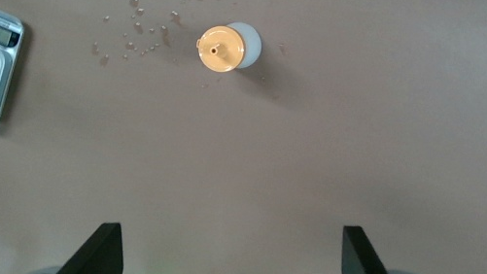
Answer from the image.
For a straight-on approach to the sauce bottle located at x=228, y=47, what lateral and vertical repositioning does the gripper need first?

Left by 0.9 inches / up by 3.3 inches

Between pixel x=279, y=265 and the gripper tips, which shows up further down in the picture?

Pixel x=279, y=265

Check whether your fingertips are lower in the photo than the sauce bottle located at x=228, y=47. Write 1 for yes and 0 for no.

1

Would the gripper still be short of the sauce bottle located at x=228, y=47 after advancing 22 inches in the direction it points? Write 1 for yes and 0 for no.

0

